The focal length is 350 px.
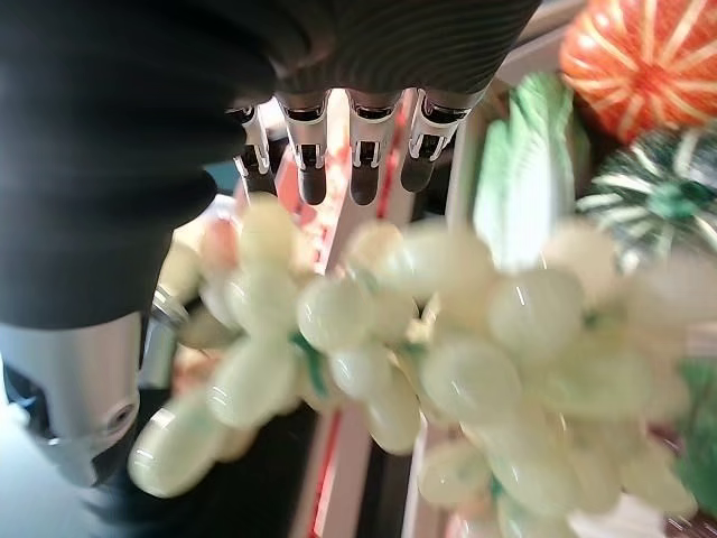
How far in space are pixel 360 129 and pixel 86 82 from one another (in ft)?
0.358

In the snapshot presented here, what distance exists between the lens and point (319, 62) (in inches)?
2.71

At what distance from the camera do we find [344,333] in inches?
3.76

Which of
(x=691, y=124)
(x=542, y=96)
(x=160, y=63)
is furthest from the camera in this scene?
(x=542, y=96)

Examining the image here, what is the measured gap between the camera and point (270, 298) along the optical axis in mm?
106

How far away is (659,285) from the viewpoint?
0.093 meters

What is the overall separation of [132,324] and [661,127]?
0.601m

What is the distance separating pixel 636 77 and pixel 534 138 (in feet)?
0.407

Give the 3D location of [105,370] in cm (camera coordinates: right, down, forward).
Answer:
(-4.4, 1.6, 6.9)

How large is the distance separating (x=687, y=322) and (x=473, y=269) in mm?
55

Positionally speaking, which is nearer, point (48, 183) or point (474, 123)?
point (48, 183)

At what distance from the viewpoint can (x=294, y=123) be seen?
0.134m

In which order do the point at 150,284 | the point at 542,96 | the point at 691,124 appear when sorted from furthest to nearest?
the point at 542,96 > the point at 691,124 > the point at 150,284

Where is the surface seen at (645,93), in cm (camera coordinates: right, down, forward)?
(37.6, -23.8, 44.4)

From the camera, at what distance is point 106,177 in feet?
0.166

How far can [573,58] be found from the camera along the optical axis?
49.3cm

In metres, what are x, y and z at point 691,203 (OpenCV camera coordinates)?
(0.358, -0.085, 0.367)

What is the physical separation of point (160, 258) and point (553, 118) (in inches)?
23.88

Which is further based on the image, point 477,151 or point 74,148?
point 477,151

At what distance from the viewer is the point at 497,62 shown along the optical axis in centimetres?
7.9

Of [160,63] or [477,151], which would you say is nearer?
[160,63]

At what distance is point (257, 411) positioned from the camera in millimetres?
106

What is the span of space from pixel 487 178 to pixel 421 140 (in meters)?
0.488
